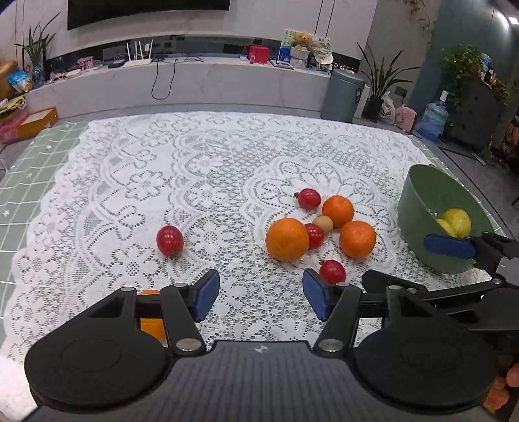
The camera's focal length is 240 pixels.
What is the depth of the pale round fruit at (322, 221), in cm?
30.0
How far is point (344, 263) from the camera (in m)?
0.281
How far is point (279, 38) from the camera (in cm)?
150.4
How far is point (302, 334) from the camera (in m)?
0.213
